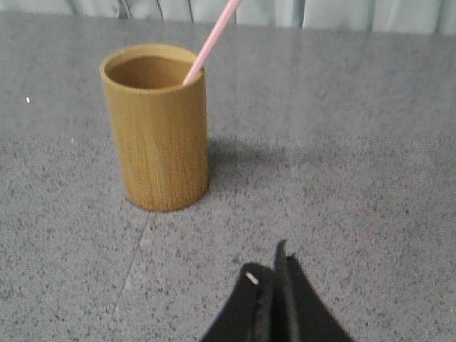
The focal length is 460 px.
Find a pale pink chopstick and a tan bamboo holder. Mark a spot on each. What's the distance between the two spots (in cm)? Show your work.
Pale pink chopstick: pixel (219, 25), depth ≈ 33.9 cm
Tan bamboo holder: pixel (157, 127), depth ≈ 36.6 cm
Offset across the image ≈ 8.8 cm
Depth offset = 36.6 - 33.9 = 2.7 cm
Total distance = √(offset across the image² + depth offset²) = √(8.8² + 2.7²) = 9.2 cm
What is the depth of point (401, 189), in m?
0.463
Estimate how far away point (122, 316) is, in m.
0.347
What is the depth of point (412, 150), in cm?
51.2
